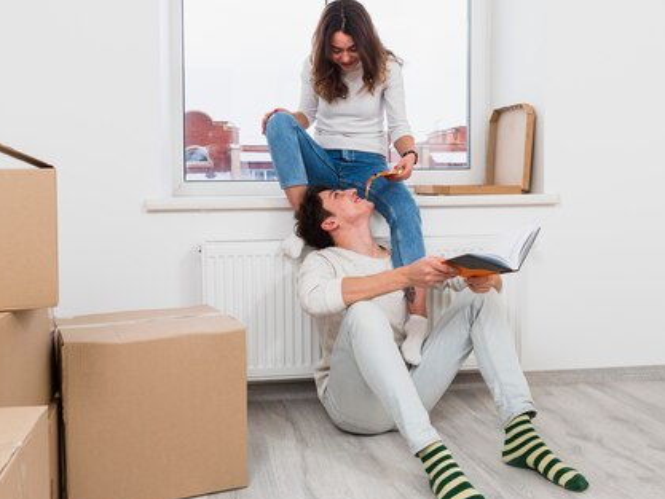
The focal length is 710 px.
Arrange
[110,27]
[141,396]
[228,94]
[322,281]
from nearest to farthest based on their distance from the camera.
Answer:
[141,396], [322,281], [110,27], [228,94]

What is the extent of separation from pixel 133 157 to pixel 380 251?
809 mm

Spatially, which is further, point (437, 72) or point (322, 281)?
point (437, 72)

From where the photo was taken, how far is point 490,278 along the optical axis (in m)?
1.79

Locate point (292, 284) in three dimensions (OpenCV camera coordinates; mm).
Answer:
(-125, 109, 2229)

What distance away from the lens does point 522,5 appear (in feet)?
8.29

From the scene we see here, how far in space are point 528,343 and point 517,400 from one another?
29.3 inches

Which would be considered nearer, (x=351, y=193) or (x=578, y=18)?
(x=351, y=193)

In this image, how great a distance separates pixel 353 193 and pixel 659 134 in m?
1.20

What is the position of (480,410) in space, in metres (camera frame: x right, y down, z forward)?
(0.45, 0.49, 2.22)

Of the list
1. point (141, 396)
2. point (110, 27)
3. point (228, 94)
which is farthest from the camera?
point (228, 94)

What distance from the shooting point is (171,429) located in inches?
59.6

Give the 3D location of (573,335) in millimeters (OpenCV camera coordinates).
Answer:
(827, 294, 2496)

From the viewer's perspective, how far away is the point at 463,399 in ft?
7.71

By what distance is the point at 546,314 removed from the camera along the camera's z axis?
2469mm

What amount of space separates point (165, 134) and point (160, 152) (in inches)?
2.8

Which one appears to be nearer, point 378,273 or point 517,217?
point 378,273

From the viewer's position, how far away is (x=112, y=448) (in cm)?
148

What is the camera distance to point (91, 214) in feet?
7.00

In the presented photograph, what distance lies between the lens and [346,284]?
175 centimetres

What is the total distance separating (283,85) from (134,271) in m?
0.88

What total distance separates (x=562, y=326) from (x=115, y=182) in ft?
5.12

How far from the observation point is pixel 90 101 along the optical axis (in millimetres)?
2118
